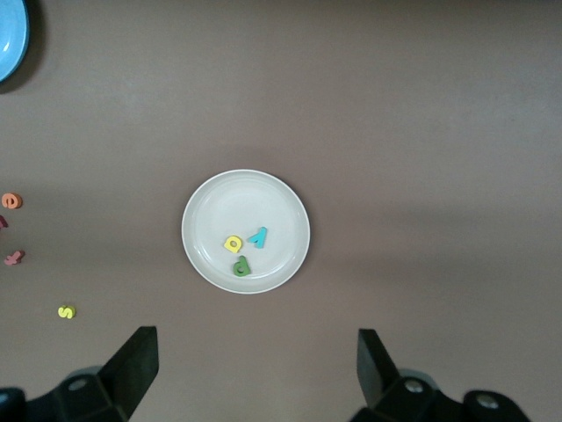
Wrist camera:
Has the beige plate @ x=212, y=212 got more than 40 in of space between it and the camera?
No
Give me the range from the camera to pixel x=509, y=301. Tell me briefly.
Pixel x=509, y=301 has a depth from the camera of 0.557 m.
